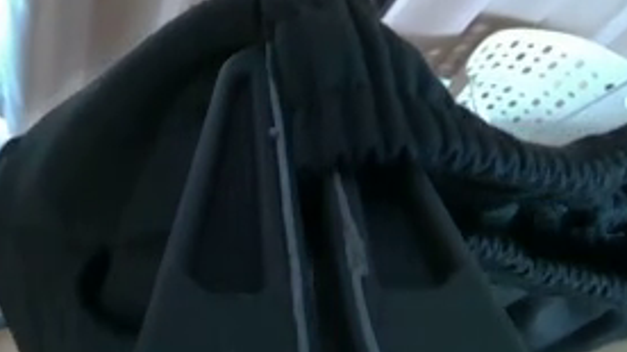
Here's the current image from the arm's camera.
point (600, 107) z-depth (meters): 1.466
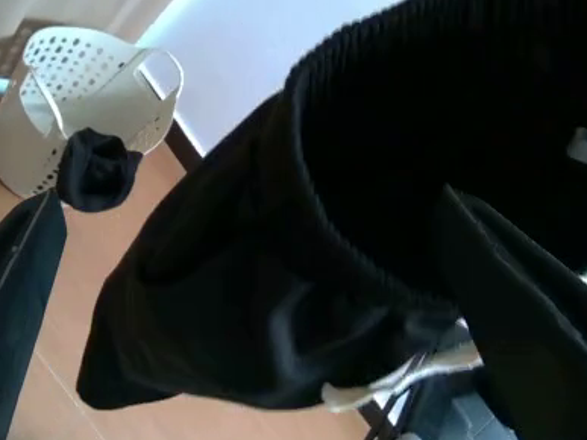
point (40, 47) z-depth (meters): 1.111
